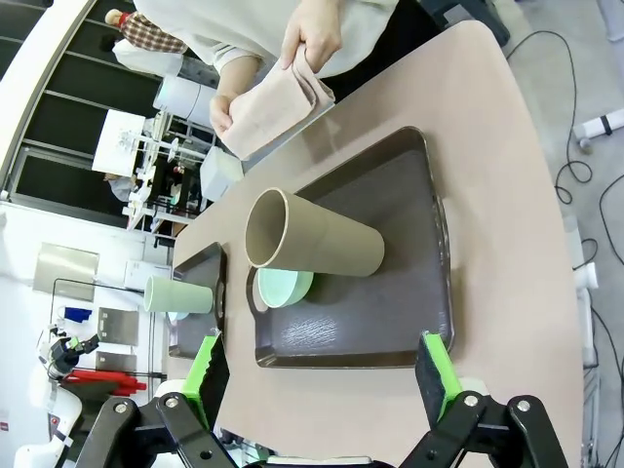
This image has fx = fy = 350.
Input: What's the camera's distance to pixel (302,415)? No need to be exact.
Output: 52cm
Input: Quick one: pixel (110,82) nearer the lens than pixel (154,148)? Return a boolean.
Output: false
Input: Camera-to-pixel (521,25) range? No need to be exact.
Output: 112cm
